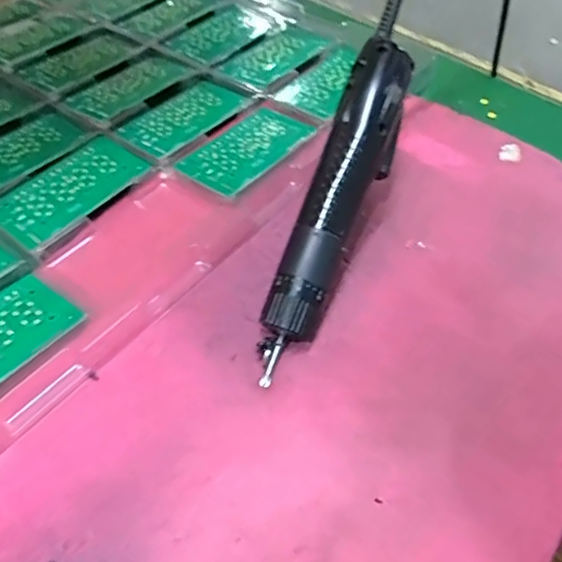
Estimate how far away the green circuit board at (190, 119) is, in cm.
45.4
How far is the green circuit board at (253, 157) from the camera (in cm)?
42.6
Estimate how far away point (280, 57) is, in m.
0.511
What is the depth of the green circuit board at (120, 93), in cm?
48.2
